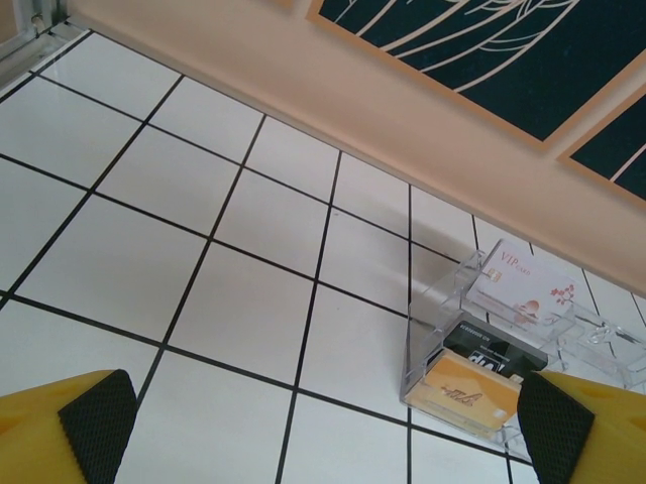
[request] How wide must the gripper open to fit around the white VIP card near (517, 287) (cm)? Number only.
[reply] 5.5
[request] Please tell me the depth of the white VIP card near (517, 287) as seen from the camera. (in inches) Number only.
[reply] 12.9
